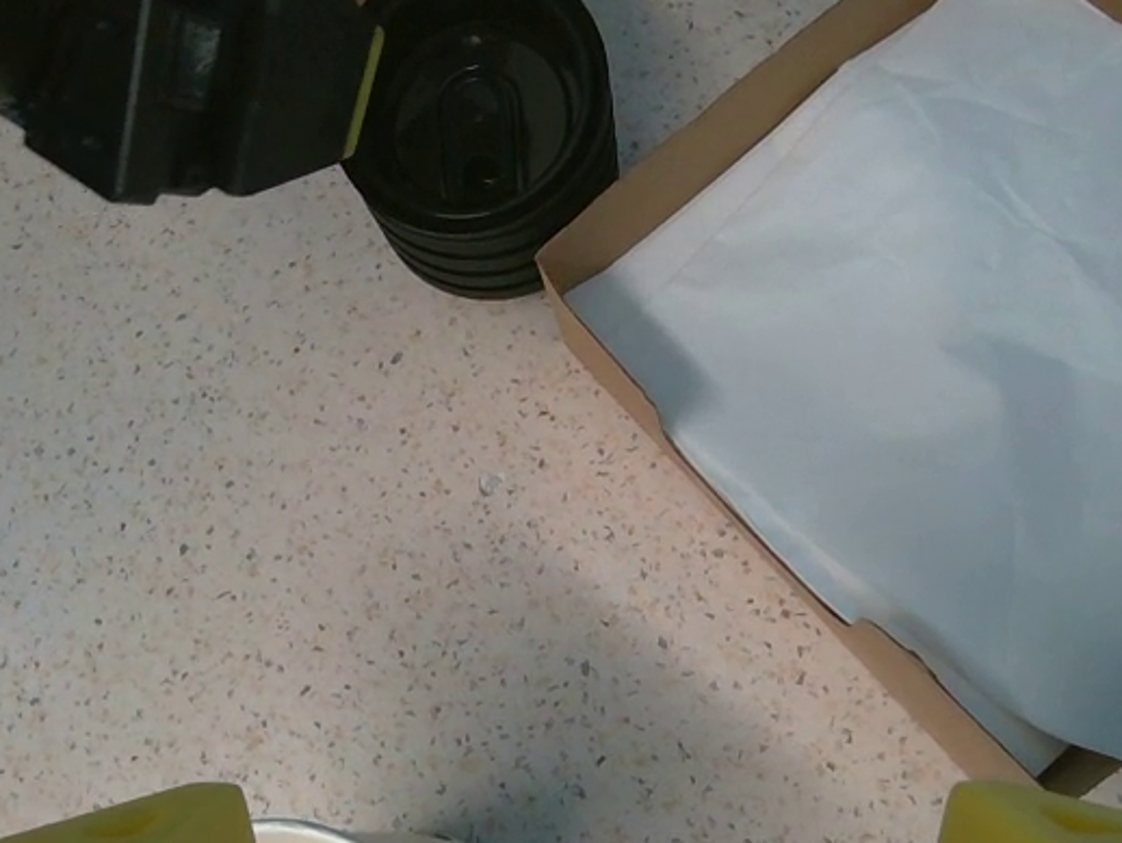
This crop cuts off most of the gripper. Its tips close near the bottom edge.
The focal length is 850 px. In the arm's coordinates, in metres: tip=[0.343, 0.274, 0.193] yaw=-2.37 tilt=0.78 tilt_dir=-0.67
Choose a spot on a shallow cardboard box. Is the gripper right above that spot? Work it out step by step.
Shallow cardboard box: at (696, 154)
Spot straight below the gripper: (662, 795)
Offset right in the picture ≈ 0.020 m
Offset up in the picture ≈ 0.198 m
Picture right, in the arm's axes = (cos(yaw), sin(yaw)) = (cos(-2.37), sin(-2.37)) = (-0.717, -0.697)
Picture up, in the arm's axes = (-sin(yaw), cos(yaw)) = (0.697, -0.717)
Move = offset right × picture right + offset up × picture up = 0.020 × (-0.717, -0.697) + 0.198 × (0.697, -0.717) = (0.124, -0.156) m
Goal = tip + move = (0.343, 0.274) + (0.124, -0.156) = (0.467, 0.118) m
Distance to move = √(0.124² + (-0.156)²) = 0.199 m
Lined up (within 0.02 m)? 0.199 ≥ 0.02, so no
